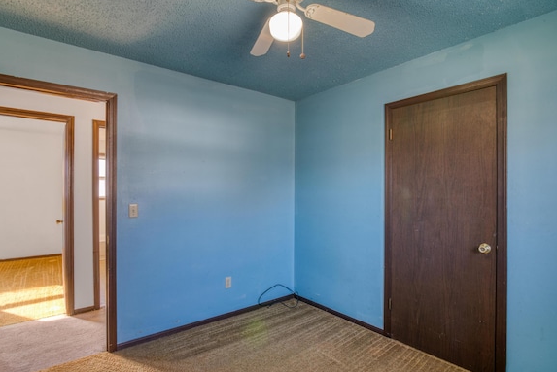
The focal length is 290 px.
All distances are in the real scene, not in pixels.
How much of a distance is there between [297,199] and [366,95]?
1399 millimetres

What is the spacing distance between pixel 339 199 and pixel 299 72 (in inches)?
51.7

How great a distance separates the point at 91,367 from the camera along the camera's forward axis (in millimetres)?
2112

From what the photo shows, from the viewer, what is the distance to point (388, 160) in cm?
268

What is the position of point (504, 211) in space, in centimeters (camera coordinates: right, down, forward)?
(151, 17, 202)

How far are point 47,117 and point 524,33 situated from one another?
4165mm

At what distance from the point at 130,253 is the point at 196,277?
67 cm

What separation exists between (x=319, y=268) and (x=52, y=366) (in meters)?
2.47

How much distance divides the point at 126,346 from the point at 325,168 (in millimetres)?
2490

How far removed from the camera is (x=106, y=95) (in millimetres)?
2335

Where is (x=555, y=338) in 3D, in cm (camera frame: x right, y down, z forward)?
(169, 93, 183)

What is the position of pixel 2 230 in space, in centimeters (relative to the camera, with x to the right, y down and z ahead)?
(-516, 84, 534)

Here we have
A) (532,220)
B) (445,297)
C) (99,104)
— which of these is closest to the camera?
(532,220)

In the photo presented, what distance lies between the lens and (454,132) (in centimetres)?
226

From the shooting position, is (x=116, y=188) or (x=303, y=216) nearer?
(x=116, y=188)

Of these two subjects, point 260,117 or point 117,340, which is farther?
point 260,117

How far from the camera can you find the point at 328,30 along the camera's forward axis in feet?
6.53

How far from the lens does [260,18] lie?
6.11 ft

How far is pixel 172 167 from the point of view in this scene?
8.77 ft

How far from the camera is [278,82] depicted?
296cm

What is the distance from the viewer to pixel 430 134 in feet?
7.88

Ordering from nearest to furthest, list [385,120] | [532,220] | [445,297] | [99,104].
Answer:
[532,220] → [445,297] → [385,120] → [99,104]

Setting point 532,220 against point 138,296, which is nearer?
point 532,220
